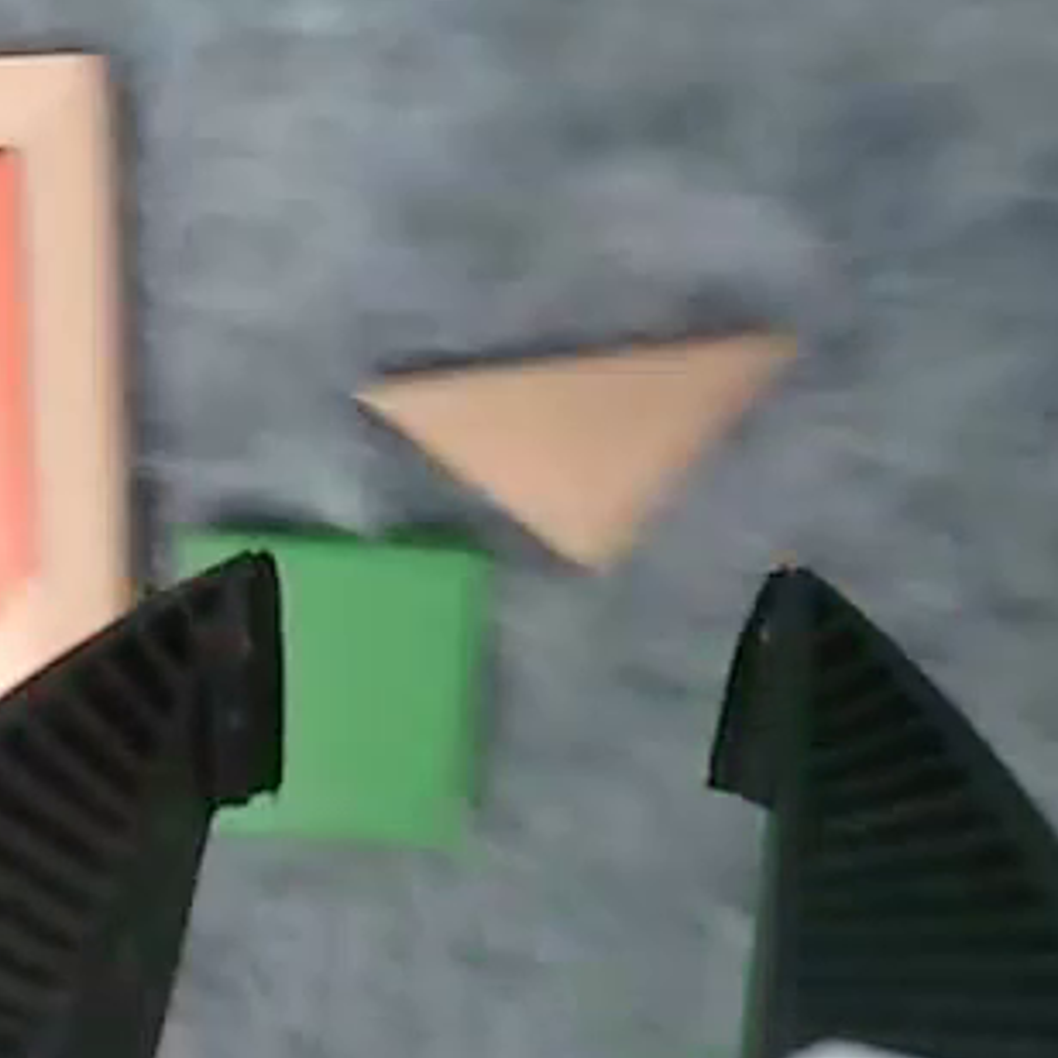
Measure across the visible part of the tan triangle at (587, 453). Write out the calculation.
True size ≈ 2.5 cm
Opposite edges: (575, 356), (603, 568)
Size in the image = √((603 - 575)² + (568 - 356)²) = 214 px
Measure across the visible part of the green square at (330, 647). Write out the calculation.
True size ≈ 3.6 cm
Opposite edges: (323, 836), (335, 534)
Size in the image = √((335 - 323)² + (836 - 534)²) = 302 px
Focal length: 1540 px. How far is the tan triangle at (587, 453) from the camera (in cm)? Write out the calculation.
Distance = focal length × true size / size in the image = 1540 × 2.5 / 214 = 18.0 cm
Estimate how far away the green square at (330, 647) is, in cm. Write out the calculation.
Distance = focal length × true size / size in the image = 1540 × 3.6 / 302 = 18.4 cm
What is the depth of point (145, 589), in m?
0.186
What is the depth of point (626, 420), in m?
0.174
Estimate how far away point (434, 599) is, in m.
0.177
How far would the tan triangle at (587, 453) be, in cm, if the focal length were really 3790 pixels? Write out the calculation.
Distance = focal length × true size / size in the image = 3790 × 2.5 / 214 = 44.3 cm
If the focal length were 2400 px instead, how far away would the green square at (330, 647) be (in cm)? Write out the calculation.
Distance = focal length × true size / size in the image = 2400 × 3.6 / 302 = 28.6 cm
